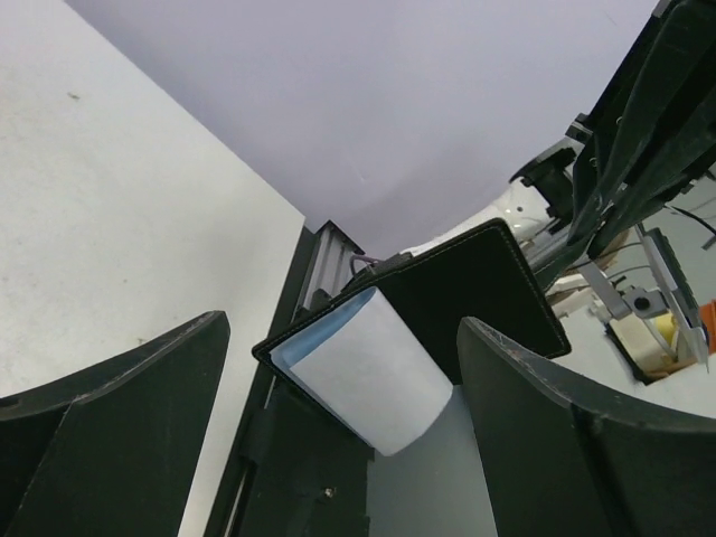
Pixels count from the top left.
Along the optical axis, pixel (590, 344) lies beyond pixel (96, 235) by ninety-three inches.
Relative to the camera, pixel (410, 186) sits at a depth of thirty inches.
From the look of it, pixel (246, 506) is thirteen inches from the camera.
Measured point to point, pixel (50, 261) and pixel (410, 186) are twenty-two inches apart.
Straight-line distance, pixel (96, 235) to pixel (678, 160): seventeen inches.
